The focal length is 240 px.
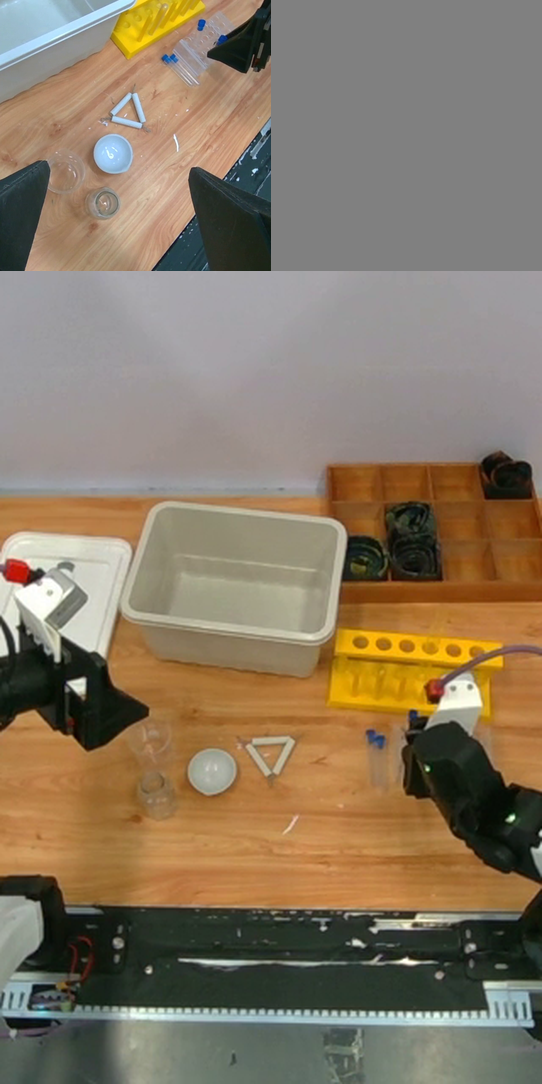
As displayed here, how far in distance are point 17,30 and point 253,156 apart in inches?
19.94

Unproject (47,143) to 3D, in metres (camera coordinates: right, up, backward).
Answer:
(-0.145, -0.013, -0.390)

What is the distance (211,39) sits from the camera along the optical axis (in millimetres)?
545

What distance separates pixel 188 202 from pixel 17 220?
0.372 meters

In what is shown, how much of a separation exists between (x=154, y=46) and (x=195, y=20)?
12.9cm

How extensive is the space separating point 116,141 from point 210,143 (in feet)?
0.623

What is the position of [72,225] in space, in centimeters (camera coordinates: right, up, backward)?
(-9.9, -14.0, -37.0)

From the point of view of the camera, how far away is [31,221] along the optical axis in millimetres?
118

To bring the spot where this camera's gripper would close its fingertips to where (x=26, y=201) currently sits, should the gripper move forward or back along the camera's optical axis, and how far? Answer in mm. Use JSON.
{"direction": "back", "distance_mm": 37}

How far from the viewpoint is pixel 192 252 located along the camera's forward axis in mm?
412

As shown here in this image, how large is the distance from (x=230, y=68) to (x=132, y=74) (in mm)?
225

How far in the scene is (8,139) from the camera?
374 mm

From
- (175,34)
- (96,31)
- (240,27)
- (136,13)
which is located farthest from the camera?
(175,34)

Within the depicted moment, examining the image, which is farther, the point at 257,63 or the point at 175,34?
the point at 175,34

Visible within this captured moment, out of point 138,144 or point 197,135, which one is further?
point 197,135

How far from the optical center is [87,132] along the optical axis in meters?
0.414

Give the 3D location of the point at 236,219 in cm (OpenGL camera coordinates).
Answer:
(3.6, -3.0, -8.9)

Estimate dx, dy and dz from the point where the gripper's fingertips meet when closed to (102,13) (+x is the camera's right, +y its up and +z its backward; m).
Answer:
(-0.032, 0.178, -0.165)

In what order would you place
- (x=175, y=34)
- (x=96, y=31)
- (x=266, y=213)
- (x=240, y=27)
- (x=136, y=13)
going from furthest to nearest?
1. (x=175, y=34)
2. (x=136, y=13)
3. (x=240, y=27)
4. (x=96, y=31)
5. (x=266, y=213)

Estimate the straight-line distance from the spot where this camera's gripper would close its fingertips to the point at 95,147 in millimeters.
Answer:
245

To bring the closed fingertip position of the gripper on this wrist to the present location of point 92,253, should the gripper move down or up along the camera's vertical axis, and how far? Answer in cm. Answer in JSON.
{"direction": "down", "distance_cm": 16.1}

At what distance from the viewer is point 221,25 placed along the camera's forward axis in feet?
1.857

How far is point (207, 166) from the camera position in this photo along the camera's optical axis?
46.4 centimetres

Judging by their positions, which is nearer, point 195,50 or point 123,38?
point 123,38

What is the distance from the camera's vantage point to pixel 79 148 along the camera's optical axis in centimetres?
40.3

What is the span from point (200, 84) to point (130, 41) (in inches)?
6.46

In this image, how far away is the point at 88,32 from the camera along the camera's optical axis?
0.343 m
